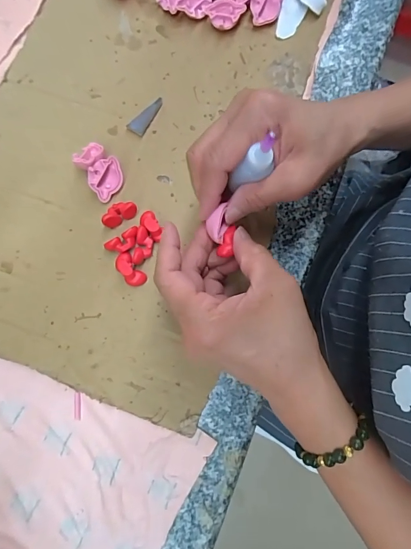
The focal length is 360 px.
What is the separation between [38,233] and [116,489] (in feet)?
0.71

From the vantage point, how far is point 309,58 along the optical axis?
1.144ft

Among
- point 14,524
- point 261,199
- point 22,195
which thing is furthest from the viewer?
point 22,195

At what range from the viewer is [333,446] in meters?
0.22

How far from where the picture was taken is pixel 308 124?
0.22m

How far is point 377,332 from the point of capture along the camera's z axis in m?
0.22

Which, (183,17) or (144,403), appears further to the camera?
(183,17)

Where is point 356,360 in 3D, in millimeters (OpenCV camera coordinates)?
(133, 75, 316)

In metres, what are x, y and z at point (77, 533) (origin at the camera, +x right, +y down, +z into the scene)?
(-0.095, 0.191, 0.272)

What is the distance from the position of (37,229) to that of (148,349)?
0.472 ft

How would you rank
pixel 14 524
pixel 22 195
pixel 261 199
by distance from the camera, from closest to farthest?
1. pixel 261 199
2. pixel 14 524
3. pixel 22 195

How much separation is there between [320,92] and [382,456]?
309 millimetres

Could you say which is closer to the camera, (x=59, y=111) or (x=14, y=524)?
(x=14, y=524)

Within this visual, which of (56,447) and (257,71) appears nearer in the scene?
(56,447)

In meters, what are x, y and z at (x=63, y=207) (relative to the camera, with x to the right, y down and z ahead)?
(-0.126, -0.060, 0.321)

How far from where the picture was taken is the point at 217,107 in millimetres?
336

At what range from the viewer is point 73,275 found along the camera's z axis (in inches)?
12.08

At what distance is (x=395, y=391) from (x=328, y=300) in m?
0.15

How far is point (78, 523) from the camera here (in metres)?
0.27

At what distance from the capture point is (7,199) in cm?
32.3

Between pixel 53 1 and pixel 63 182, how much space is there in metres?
0.20

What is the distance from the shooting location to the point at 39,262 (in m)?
0.31

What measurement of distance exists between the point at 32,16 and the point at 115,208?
0.24 meters
